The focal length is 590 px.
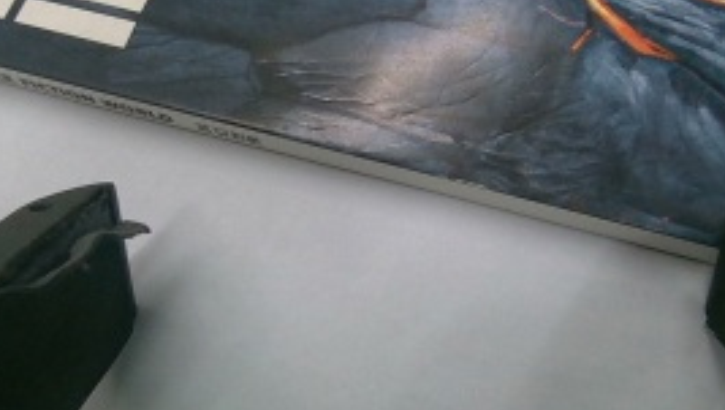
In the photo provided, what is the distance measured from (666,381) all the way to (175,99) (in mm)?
88

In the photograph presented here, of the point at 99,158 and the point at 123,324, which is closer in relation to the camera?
the point at 123,324

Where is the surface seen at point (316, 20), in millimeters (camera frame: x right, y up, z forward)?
(-7, 30, 97)

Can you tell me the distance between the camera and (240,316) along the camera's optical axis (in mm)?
94

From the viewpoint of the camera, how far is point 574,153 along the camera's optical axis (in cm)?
8.7

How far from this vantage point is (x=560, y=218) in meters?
0.09

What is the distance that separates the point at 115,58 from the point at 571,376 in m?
0.09

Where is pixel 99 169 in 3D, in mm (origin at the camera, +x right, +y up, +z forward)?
(-46, 6, 105)

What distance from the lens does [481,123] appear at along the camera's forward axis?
89mm

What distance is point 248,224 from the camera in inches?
3.93

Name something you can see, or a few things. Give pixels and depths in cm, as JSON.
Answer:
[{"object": "magazine", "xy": [514, 39], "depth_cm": 9.5}]

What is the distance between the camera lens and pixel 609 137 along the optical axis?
0.288 feet

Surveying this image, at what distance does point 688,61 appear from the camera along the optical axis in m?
0.09

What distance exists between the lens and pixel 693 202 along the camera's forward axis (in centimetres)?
8.4

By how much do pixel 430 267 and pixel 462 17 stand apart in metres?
0.04

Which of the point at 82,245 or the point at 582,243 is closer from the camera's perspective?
the point at 82,245

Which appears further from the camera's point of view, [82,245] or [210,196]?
[210,196]

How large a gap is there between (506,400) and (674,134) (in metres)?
0.05
